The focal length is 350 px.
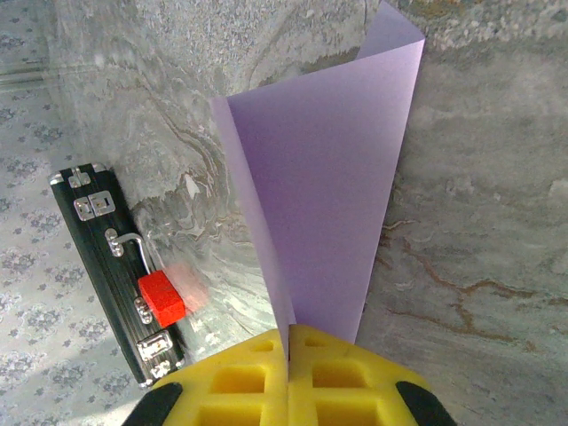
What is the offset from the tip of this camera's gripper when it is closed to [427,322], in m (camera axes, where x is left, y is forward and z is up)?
(-0.047, 0.024, -0.002)

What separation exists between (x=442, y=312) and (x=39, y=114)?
2.772ft

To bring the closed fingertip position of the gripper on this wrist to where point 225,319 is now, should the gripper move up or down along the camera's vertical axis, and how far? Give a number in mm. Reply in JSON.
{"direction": "down", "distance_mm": 53}

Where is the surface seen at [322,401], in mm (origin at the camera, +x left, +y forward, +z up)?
(-6, 58, -32)

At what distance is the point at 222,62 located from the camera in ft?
0.52

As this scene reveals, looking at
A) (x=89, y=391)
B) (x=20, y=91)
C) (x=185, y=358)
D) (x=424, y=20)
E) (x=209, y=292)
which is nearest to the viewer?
(x=424, y=20)

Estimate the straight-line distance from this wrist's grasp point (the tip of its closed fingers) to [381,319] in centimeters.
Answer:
5.6

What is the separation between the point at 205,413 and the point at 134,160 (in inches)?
12.99

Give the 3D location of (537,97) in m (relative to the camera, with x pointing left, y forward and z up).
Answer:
(-0.052, 0.071, 0.024)

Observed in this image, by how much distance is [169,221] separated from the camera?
321mm

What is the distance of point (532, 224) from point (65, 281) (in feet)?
2.53

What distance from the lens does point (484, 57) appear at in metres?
0.08

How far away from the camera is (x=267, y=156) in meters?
0.10

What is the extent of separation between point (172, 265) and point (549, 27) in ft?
1.20

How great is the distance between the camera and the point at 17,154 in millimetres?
671

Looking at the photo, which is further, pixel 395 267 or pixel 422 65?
pixel 395 267

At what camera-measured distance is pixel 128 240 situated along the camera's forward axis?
17.28 inches

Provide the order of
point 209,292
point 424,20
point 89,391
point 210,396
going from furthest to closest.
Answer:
point 89,391 → point 209,292 → point 424,20 → point 210,396

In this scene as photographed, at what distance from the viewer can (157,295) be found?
0.40 m

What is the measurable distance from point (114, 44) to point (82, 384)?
63.7 cm

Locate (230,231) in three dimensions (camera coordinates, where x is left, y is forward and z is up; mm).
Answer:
(35, 220, -11)

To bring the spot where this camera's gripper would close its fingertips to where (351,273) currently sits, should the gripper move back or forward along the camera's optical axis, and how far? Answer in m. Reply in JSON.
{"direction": "forward", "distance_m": 0.027}

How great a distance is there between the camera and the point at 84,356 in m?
0.65

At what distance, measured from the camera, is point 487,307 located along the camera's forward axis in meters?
0.10

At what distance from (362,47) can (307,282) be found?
0.07 meters

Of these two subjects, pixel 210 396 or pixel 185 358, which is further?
pixel 185 358
